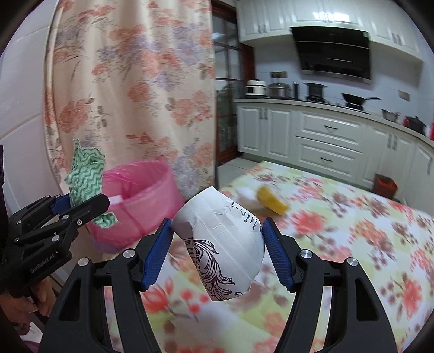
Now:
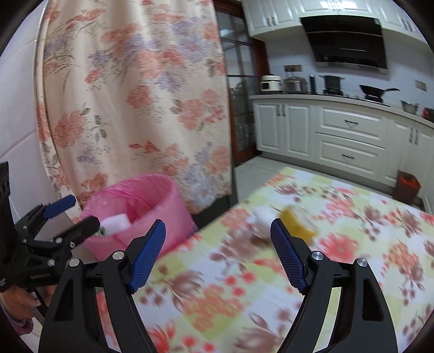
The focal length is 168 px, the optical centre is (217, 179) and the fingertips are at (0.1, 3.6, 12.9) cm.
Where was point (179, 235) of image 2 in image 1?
[169, 214]
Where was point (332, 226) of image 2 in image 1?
[303, 204]
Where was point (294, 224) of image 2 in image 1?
[269, 196]
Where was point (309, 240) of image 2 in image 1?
[282, 213]
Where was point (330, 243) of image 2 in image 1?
[301, 217]
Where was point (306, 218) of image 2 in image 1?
[279, 195]
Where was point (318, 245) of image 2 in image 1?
[290, 218]
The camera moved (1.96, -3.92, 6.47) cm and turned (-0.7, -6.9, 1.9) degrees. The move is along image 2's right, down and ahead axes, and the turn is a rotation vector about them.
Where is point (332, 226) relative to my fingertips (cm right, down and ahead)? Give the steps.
Match in image 1: (303, 204)
Lens distortion: too large to triangulate
Depth ≈ 24.5 cm
Right of the camera ≈ 20.9 cm
Down from the camera ≈ 8.5 cm
From the fingertips = (right, down, depth) - fingertips = (20.9, 8.5, 24.5) - (0.1, 3.6, 12.9) = (20.8, 4.9, 11.6) cm
Is that point where the fingertips would close? no
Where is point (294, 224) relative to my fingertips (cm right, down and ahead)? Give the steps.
Match in image 1: (269, 196)
Lens distortion: too large to triangulate
Depth ≈ 21.1 cm
Right of the camera ≈ 10.7 cm
Down from the camera ≈ 6.3 cm
From the fingertips = (right, down, depth) - fingertips = (10.7, 6.3, 21.1) - (0.1, 3.6, 12.9) = (10.6, 2.7, 8.2) cm
Is that point where the fingertips would close? no
